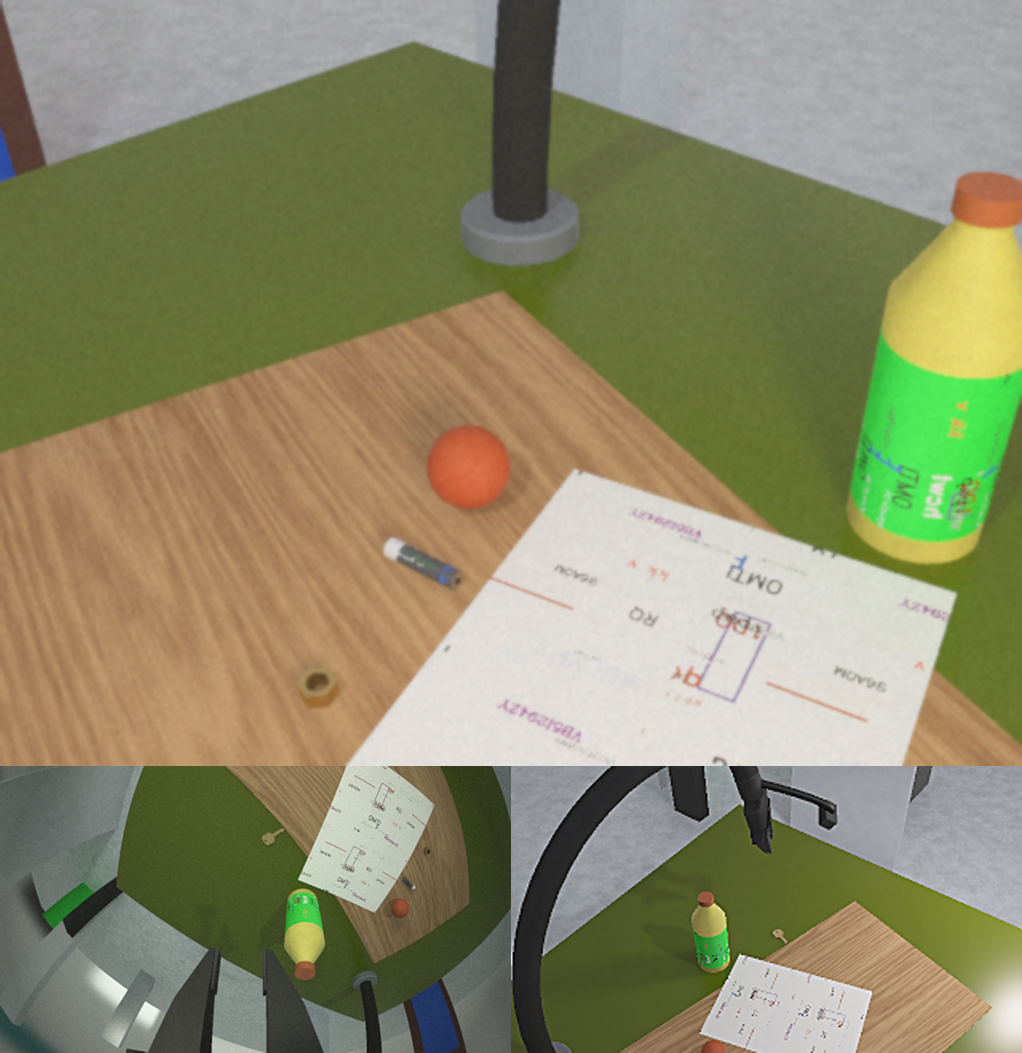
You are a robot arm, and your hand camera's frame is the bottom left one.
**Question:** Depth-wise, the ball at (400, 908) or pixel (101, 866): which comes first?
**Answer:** The ball at (400, 908).

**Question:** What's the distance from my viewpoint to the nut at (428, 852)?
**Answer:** Approximately 10.2in.

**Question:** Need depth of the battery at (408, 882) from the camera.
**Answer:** Approximately 12.0in.

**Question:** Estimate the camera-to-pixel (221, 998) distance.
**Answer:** Approximately 84.9in.

